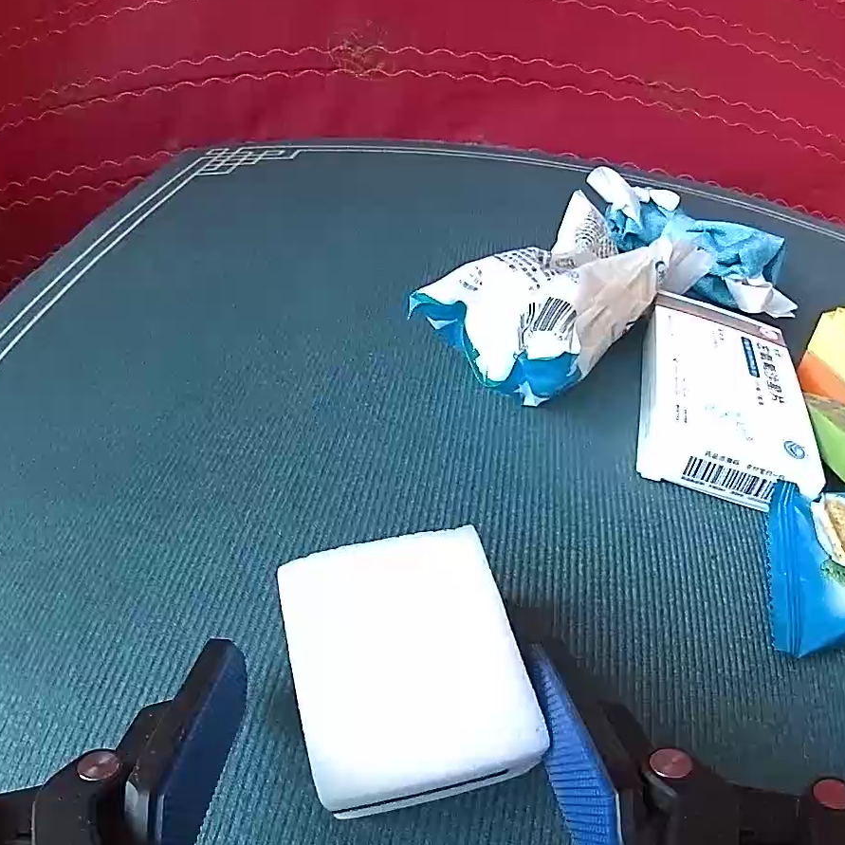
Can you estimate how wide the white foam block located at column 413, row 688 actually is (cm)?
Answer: 4.2 centimeters
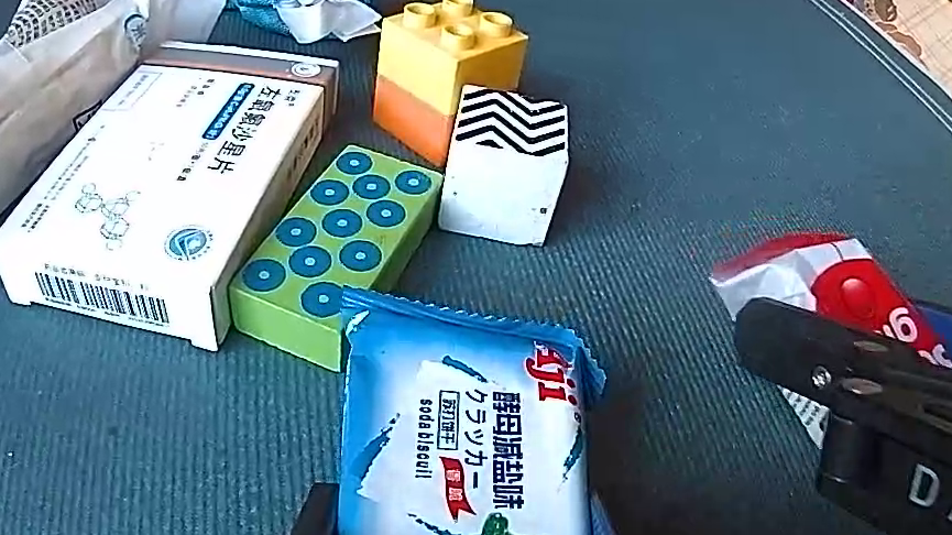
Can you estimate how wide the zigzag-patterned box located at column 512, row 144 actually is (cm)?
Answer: 2.9 centimeters
